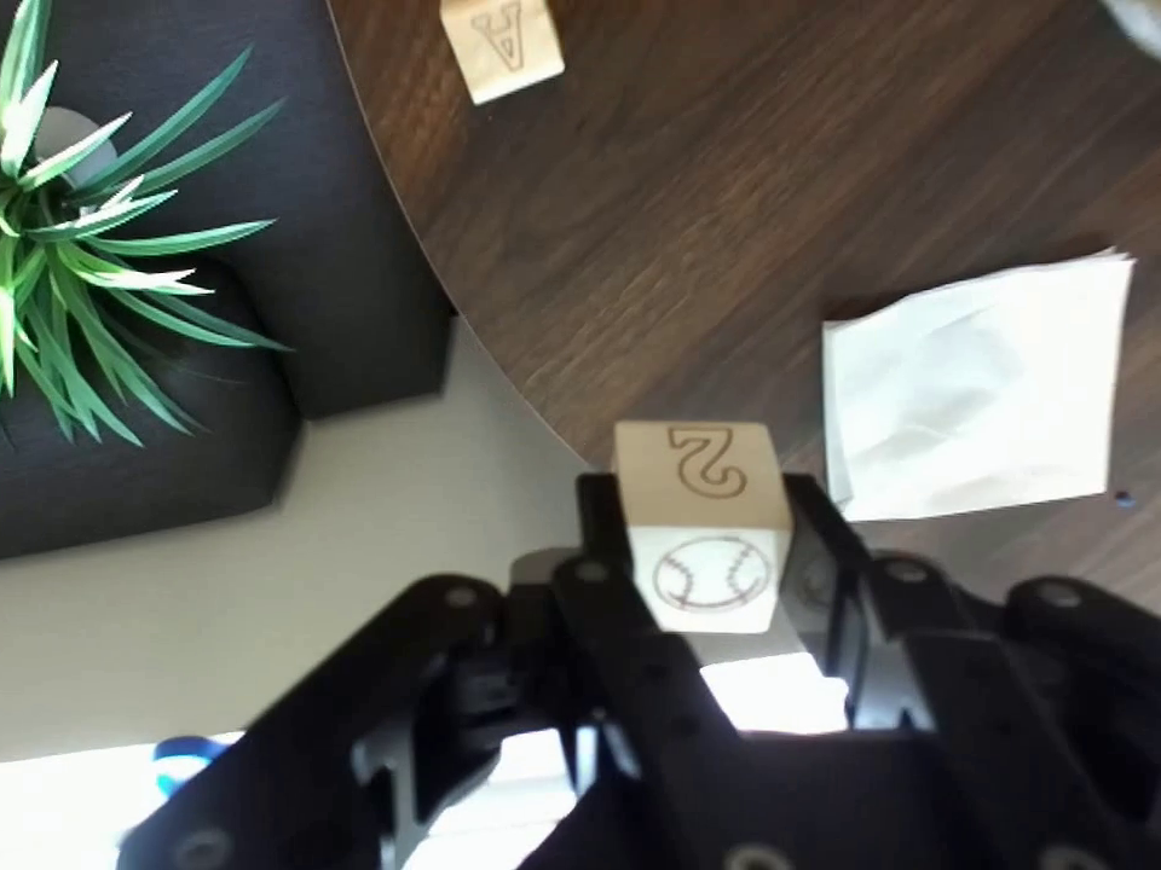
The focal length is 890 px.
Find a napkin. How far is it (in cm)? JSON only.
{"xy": [975, 386], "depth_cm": 38.4}
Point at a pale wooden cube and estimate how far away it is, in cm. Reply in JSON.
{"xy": [710, 581], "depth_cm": 15.5}
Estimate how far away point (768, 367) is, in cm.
38.4
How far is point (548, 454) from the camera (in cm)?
113.5
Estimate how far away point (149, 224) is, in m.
0.95
